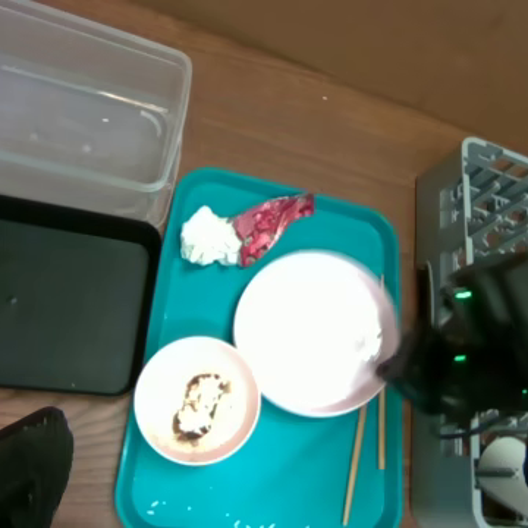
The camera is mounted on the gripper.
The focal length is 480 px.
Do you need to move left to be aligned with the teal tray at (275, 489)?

Yes.

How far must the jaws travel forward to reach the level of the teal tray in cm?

27.1 centimetres.

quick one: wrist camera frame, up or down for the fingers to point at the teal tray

Down.

